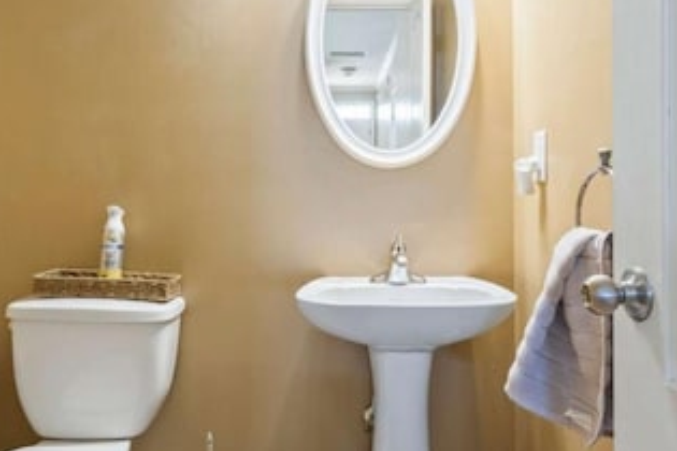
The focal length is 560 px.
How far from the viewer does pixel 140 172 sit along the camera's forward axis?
165cm

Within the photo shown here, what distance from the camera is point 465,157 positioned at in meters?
1.65

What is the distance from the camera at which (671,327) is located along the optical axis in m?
0.60

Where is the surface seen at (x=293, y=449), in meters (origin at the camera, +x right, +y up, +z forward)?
(-0.13, -0.66, 1.68)

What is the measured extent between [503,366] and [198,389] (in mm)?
895

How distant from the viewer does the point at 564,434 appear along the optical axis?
130 cm

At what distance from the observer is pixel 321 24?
1.60 meters

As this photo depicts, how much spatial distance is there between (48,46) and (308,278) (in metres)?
1.03

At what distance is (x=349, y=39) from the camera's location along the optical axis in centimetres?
162

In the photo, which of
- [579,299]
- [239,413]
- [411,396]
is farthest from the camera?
[239,413]

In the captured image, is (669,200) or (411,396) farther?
(411,396)

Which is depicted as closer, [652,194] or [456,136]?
[652,194]

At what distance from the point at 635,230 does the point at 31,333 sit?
1422 millimetres

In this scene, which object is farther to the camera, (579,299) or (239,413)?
(239,413)

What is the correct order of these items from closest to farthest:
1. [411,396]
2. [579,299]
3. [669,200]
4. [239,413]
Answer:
1. [669,200]
2. [579,299]
3. [411,396]
4. [239,413]

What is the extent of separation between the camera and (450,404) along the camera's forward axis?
168 centimetres

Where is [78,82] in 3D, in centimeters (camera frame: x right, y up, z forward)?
(-77, 42, 164)

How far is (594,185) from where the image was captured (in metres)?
1.09

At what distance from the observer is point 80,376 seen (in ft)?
4.80

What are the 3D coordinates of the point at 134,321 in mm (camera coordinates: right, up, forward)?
(-528, -245, 1465)

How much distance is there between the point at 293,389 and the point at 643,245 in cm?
123

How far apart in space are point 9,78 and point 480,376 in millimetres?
1642

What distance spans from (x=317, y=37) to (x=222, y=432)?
119 centimetres
